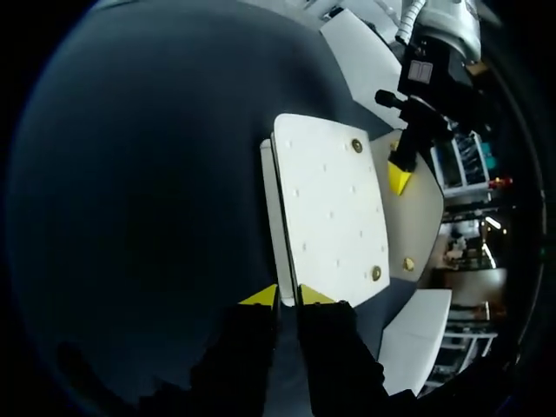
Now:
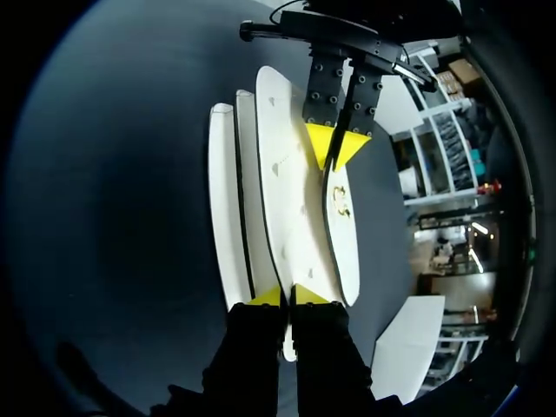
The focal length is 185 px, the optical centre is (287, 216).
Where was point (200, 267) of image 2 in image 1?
[231, 259]
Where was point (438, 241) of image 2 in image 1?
[452, 235]
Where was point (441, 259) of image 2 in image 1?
[455, 253]
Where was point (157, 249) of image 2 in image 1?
[196, 247]
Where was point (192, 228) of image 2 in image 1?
[224, 228]
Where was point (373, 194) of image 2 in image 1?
hidden
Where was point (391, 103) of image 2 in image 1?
hidden
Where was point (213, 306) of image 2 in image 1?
[241, 291]
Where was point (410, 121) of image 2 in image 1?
hidden
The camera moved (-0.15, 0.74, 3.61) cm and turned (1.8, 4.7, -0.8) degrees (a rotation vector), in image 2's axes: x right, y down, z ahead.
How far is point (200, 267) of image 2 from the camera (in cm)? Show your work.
Match in image 1: (231, 259)
Lens distortion: too large to triangulate
Estimated depth: about 12.7 cm
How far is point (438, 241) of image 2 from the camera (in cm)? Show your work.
Match in image 1: (452, 235)
Lens distortion: too large to triangulate
Estimated depth: about 265.6 cm
